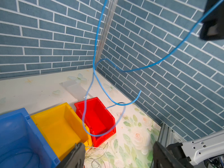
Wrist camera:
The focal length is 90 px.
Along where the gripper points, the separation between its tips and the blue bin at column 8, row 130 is 117 mm.
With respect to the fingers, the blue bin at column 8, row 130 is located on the left.
